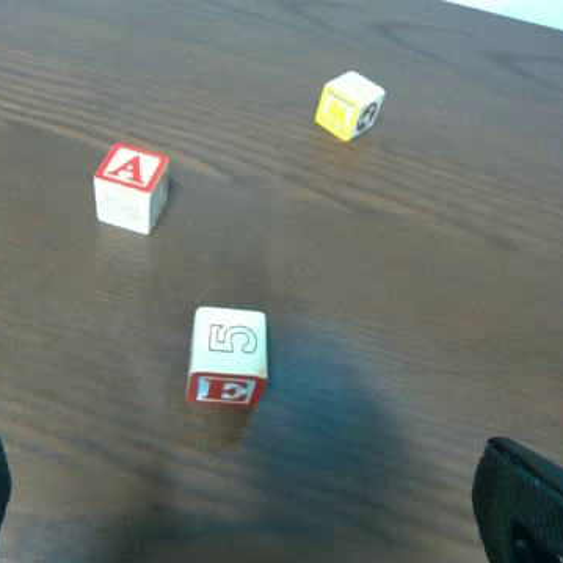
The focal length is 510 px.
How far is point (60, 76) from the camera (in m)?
0.343
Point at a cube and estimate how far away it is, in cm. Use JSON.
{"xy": [130, 177], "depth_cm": 25.1}
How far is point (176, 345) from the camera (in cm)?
23.5
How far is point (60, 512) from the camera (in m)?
0.187
